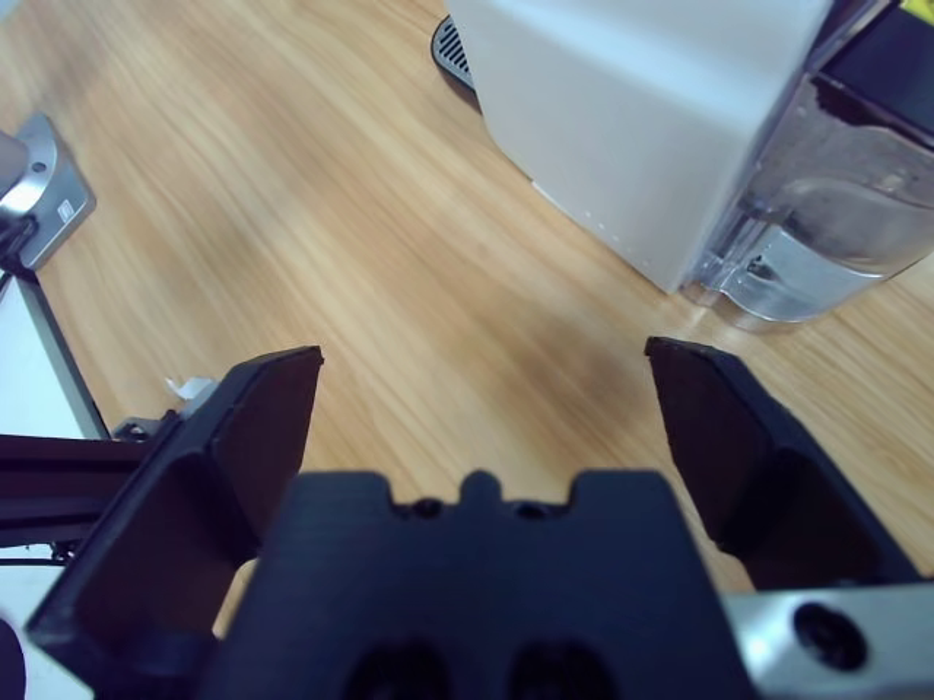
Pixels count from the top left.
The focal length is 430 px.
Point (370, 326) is 0.00 meters above the table.
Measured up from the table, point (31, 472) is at 0.12 meters.
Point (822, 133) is 0.15 meters above the table.
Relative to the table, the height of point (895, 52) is 0.17 meters.
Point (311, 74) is 0.00 meters above the table.
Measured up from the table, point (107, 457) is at 0.08 meters.
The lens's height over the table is 0.28 meters.
